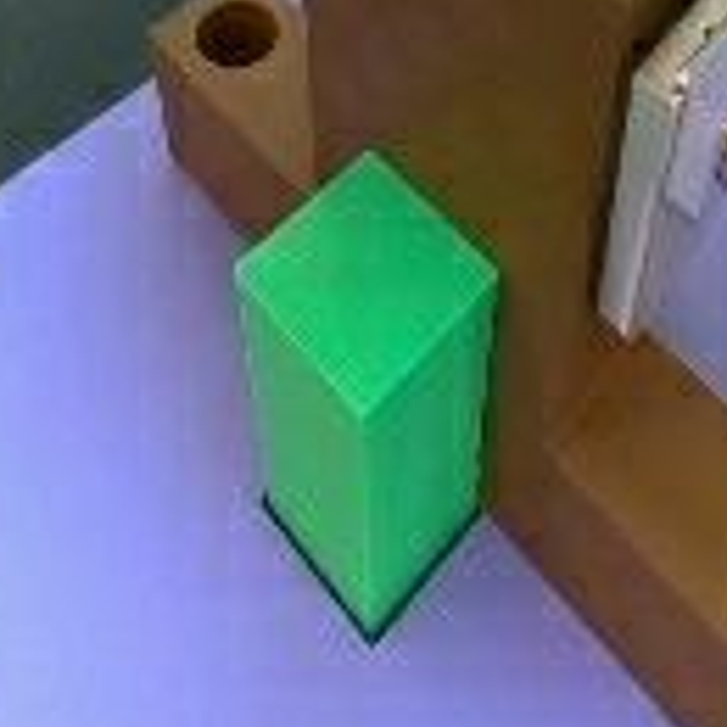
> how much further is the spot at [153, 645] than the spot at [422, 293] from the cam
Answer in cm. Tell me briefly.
The gap is 3.0 cm.
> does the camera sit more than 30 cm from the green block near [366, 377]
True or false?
False.
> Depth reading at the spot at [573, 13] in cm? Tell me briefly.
About 10.0 cm.
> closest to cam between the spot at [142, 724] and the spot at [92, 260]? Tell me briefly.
I'd say the spot at [142, 724].
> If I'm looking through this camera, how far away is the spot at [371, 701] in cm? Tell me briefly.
That's 16.0 cm.
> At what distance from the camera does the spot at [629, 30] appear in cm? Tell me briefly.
Its depth is about 9.6 cm.
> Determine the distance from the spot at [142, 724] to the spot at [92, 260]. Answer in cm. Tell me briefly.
Somewhere around 8.7 cm.
